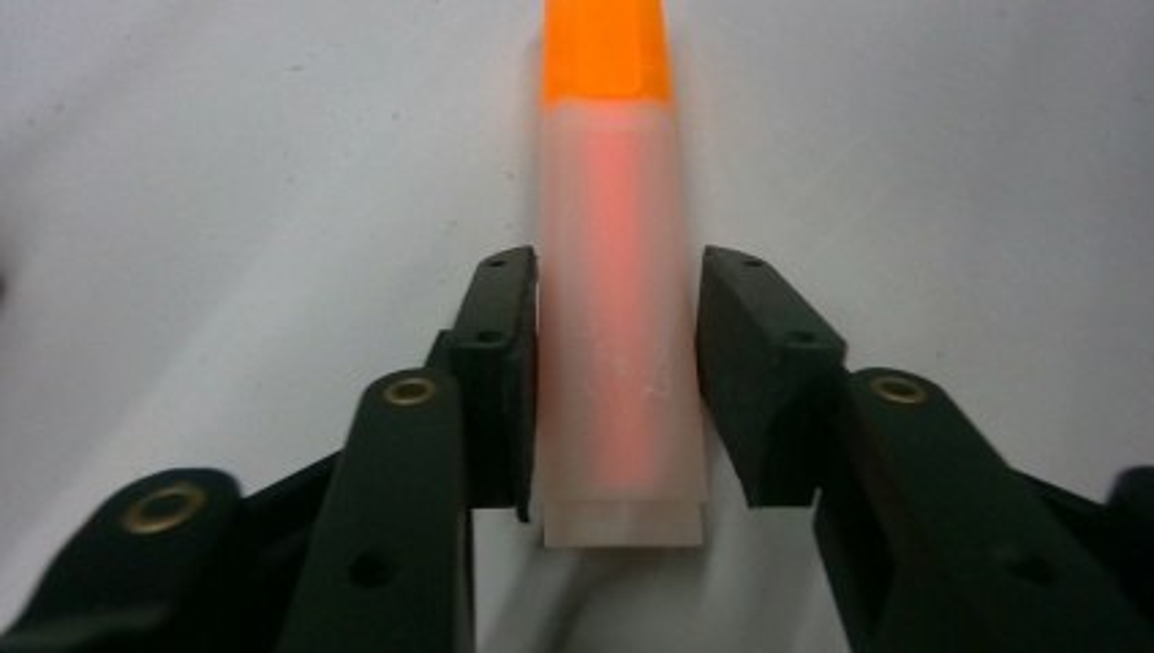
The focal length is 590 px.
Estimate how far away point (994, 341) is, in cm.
10.9
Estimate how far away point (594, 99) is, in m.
0.104
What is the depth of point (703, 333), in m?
0.092
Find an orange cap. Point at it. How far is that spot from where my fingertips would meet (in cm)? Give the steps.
Where the fingertips would meet: at (629, 337), depth ≈ 11.2 cm
Orange cap: at (608, 61), depth ≈ 10.7 cm
Ahead = object depth - fingertip depth = 10.7 - 11.2 = -0.5 cm
Right of the fingertips ≈ -0.4 cm
Down from the fingertips ≈ -5.0 cm
Distance = √(ahead² + right² + down²) = √((-0.5)² + (-0.4)² + (-5.0)²) = 5.0 cm
